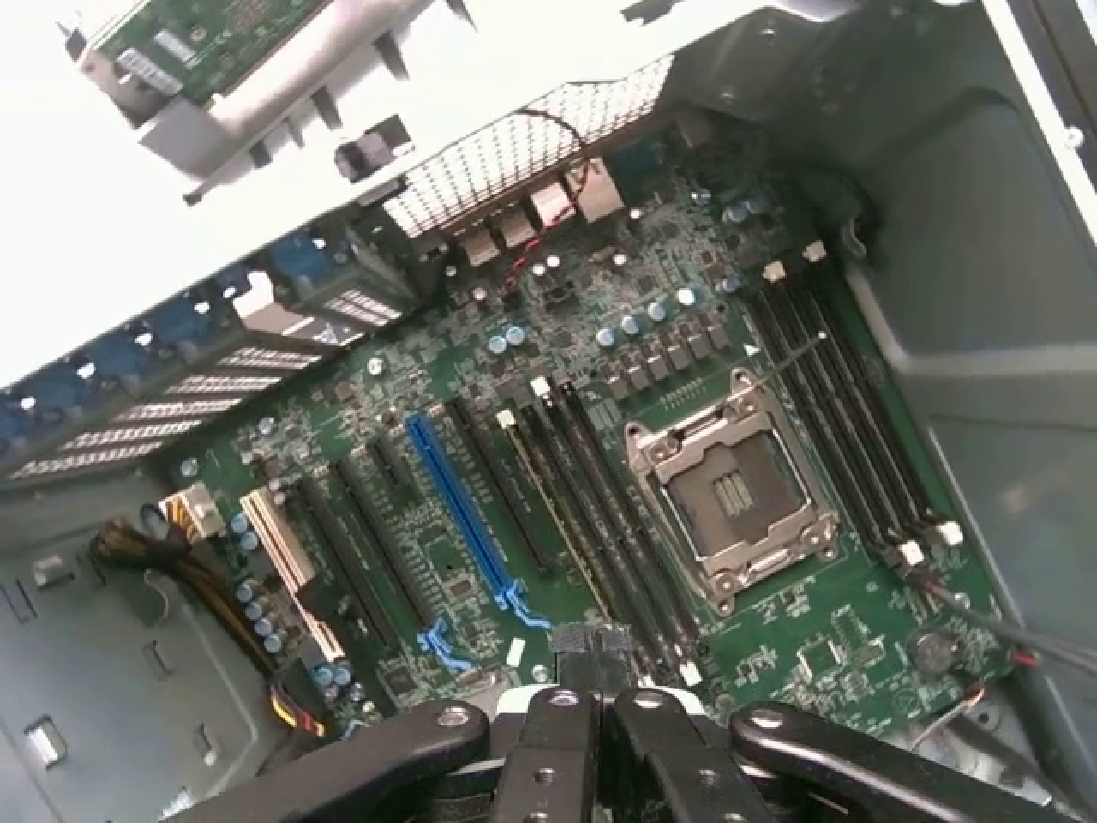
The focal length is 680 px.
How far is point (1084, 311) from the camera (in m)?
0.200
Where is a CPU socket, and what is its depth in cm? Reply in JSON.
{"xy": [732, 487], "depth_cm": 32.1}
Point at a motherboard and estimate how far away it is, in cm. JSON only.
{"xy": [641, 427], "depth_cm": 31.8}
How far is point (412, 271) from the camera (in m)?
0.303
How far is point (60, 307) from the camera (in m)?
0.165
